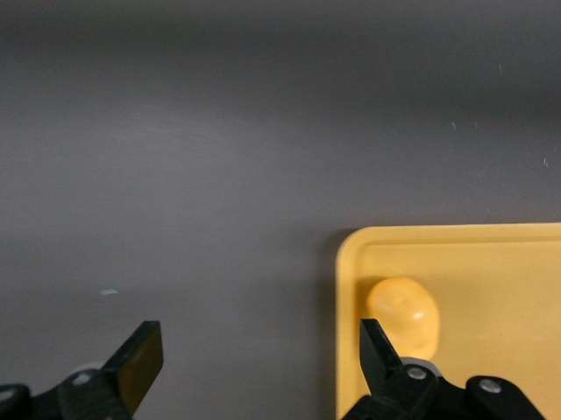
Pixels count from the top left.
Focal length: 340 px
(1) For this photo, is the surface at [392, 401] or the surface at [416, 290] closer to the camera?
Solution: surface at [392, 401]
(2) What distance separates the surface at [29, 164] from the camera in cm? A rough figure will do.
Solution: 37
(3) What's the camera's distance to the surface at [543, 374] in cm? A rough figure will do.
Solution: 38
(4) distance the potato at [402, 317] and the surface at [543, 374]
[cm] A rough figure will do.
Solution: 19
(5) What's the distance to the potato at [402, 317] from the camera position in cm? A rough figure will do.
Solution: 34
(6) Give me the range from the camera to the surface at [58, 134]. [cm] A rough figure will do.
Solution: 36
